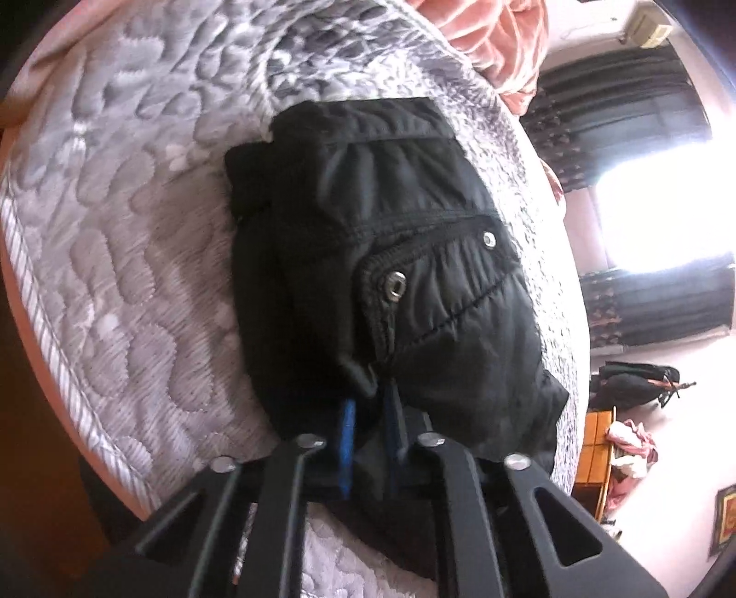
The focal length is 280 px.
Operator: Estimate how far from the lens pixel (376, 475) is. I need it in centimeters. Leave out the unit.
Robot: 11
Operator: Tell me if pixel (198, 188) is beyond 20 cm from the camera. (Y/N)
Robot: N
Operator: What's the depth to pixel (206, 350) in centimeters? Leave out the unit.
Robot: 9
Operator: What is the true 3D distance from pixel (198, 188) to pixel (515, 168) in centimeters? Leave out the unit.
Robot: 57
